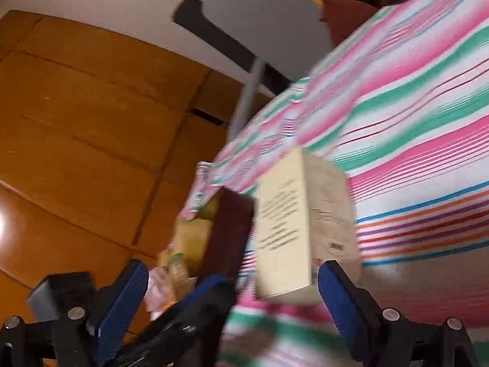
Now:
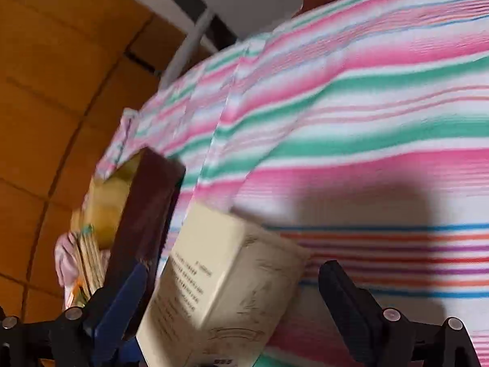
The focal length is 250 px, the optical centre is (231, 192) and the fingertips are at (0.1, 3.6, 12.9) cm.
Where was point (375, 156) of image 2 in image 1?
[389, 157]
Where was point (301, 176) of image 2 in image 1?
[342, 188]
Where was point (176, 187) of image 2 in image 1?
[250, 218]
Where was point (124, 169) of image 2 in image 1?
[206, 209]
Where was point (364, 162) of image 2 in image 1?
[382, 164]
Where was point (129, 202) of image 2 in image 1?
[211, 236]
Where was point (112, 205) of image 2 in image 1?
[198, 239]
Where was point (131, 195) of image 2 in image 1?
[213, 229]
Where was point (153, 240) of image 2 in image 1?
[234, 263]
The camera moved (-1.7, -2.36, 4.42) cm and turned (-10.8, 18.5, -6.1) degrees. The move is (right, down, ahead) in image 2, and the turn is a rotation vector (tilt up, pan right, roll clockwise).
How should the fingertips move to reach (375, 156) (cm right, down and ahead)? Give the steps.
Match in image 1: (389, 157)
Lens distortion: too large to triangulate
Depth by eye ≈ 11.5 cm
Right of the camera ≈ 7.6 cm
Down from the camera ≈ -1.9 cm
From the fingertips = (right, down, depth) − fingertips = (7.6, -1.9, 11.5) − (0.1, 3.6, 12.9) = (7.5, -5.5, -1.4) cm
Would closing now pinch that exact spot? no
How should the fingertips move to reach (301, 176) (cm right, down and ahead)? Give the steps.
Match in image 1: (342, 188)
Lens distortion: too large to triangulate
Depth by eye ≈ 14.0 cm
Right of the camera = (x − centre x) × depth / focal length = (301 − 231) × 14.0 / 250 = 3.9 cm
Down from the camera = (y − centre y) × depth / focal length = (176 − 192) × 14.0 / 250 = -0.9 cm
From the fingertips = (right, down, depth) − fingertips = (3.9, -0.9, 14.0) − (0.1, 3.6, 12.9) = (3.8, -4.5, 1.1) cm
Would closing now pinch that exact spot? no
